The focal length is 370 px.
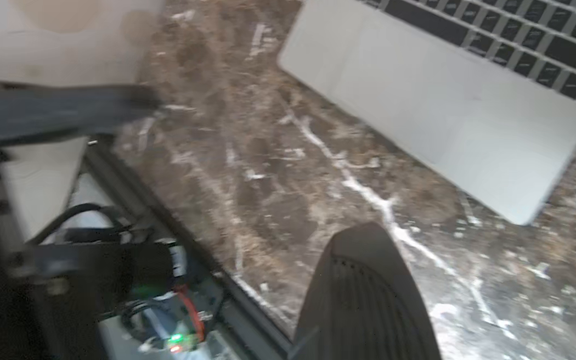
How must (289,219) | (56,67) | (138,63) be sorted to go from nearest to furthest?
(289,219), (56,67), (138,63)

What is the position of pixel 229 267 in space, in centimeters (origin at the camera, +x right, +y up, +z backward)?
(-6.2, -9.5, -45.7)

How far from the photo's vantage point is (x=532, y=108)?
241 mm

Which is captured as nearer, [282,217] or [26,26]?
[282,217]

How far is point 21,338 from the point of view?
0.162 meters

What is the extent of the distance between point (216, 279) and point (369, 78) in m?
0.277

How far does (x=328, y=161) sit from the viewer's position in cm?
37.5

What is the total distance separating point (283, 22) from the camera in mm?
438

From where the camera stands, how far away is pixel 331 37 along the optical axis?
1.240 ft

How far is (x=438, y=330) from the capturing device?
28.3cm

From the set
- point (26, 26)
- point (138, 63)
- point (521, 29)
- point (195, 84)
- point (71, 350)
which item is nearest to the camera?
point (71, 350)

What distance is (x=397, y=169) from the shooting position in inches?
12.65

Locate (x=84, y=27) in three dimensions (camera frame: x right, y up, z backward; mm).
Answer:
(-288, 210, -632)

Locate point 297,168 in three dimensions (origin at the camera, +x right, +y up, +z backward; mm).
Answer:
(14, 11, -401)

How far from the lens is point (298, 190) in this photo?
397 mm

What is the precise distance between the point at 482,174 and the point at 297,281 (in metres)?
0.213

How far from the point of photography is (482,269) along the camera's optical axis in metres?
0.263

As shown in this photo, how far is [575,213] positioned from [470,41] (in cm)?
15.0

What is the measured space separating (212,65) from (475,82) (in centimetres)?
34.9

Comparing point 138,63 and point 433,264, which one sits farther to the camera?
point 138,63

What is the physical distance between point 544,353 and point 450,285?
0.260ft

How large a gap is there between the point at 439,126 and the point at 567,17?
118 millimetres

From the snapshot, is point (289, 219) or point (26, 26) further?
point (26, 26)
